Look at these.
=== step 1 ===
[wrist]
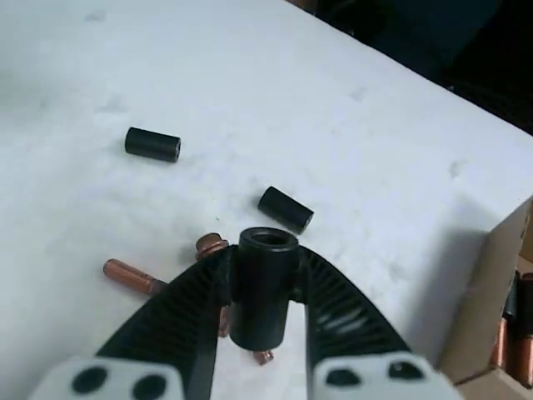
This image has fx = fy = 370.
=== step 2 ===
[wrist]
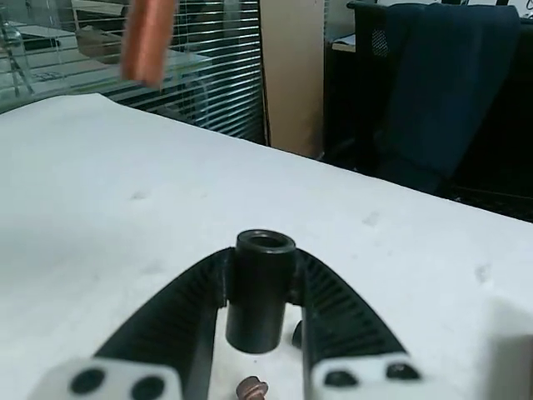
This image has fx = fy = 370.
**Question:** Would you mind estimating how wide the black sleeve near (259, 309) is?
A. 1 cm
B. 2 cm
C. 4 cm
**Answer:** B

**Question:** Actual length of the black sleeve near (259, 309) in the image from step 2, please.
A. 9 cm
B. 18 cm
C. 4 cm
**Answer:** C

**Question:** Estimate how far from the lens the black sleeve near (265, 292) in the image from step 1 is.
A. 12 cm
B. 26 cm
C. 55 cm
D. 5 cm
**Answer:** A

